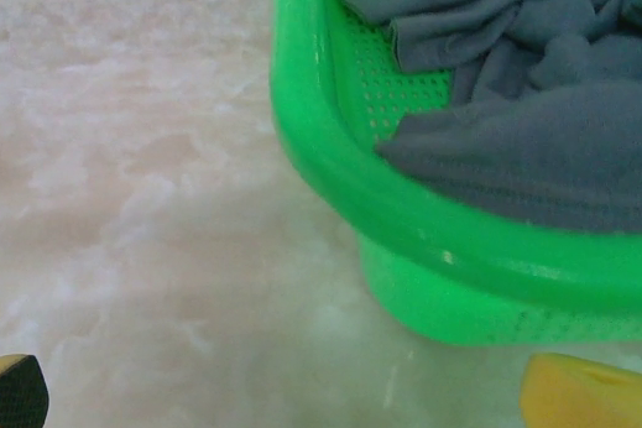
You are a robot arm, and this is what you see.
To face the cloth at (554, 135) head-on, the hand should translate 87 mm right and 23 mm up.
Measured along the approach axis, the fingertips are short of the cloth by 78 mm.
